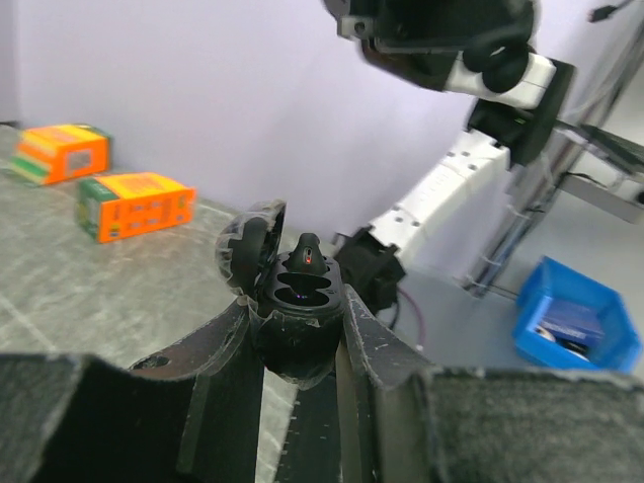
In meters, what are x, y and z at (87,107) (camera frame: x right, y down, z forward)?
(-0.474, -0.270, 0.793)

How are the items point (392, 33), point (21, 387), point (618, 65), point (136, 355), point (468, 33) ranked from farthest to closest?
1. point (618, 65)
2. point (136, 355)
3. point (392, 33)
4. point (468, 33)
5. point (21, 387)

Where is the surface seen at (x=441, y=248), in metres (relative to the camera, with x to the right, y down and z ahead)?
(0.249, 0.015, 0.822)

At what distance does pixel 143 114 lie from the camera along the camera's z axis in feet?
2.563

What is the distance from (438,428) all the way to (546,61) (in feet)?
1.689

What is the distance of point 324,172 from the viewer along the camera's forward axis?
0.776 metres

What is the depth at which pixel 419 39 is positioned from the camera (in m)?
0.191

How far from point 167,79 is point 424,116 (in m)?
0.483

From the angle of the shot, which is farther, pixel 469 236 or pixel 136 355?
pixel 469 236

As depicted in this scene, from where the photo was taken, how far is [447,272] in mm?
836

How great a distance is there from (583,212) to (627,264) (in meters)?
0.168

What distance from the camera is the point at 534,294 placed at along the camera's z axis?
71.2 cm

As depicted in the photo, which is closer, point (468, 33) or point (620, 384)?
point (620, 384)

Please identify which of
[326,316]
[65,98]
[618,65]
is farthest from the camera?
[65,98]

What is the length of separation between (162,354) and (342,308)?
0.165 ft

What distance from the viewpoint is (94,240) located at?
56.8 cm

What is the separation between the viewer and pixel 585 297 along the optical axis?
2.532ft

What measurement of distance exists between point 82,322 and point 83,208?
0.202m

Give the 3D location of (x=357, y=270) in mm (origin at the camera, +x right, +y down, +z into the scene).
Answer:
(44, 36, 489)

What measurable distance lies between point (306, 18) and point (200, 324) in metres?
0.524

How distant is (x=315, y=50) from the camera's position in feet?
2.244

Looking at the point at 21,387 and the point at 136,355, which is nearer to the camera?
the point at 21,387

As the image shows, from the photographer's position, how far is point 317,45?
0.680 metres
